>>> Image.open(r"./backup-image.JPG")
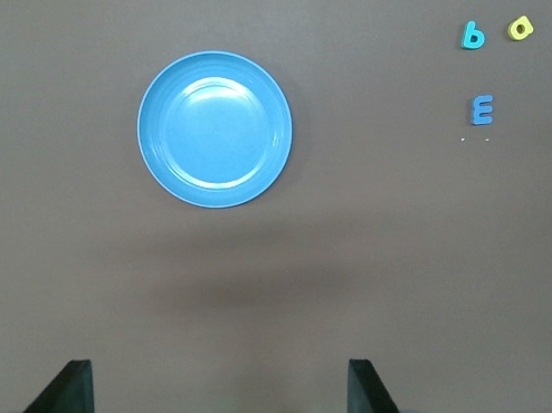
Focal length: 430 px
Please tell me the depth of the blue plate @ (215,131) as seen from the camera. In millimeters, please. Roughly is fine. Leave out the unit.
565
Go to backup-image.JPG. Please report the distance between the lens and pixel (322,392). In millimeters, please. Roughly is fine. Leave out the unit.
656
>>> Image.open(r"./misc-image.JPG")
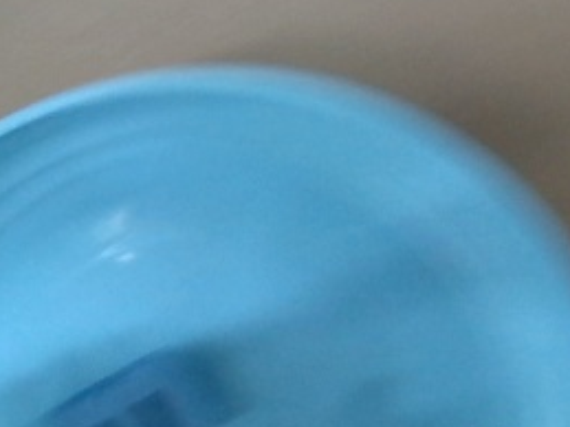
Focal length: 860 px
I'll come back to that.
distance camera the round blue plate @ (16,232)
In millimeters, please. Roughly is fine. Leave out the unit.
205
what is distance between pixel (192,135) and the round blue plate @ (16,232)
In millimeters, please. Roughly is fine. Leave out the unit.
49
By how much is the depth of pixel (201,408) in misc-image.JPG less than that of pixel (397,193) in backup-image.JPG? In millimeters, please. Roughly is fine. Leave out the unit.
383
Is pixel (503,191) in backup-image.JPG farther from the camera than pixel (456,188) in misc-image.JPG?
yep
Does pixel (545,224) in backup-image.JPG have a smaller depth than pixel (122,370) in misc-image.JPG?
nope
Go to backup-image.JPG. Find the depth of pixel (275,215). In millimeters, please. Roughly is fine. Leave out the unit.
598
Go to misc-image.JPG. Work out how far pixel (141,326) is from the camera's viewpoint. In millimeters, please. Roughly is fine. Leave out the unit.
214
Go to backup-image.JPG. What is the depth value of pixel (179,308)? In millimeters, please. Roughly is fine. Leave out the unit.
619
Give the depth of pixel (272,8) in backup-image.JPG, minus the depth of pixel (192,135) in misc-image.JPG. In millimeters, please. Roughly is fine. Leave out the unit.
344
